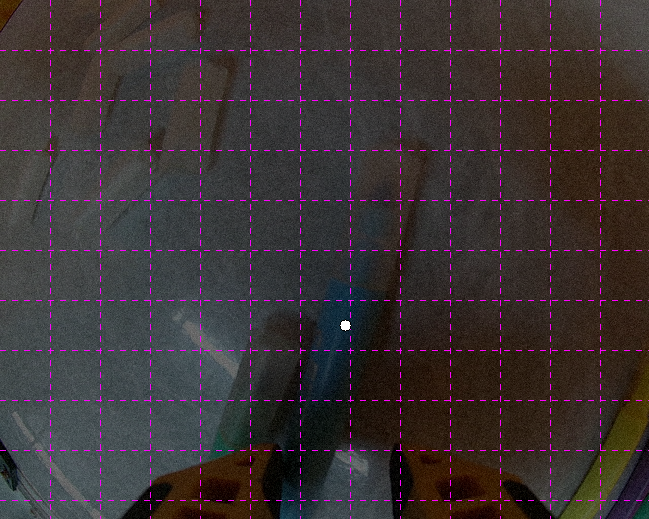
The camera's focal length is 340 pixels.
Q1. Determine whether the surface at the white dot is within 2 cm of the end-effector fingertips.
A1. No.

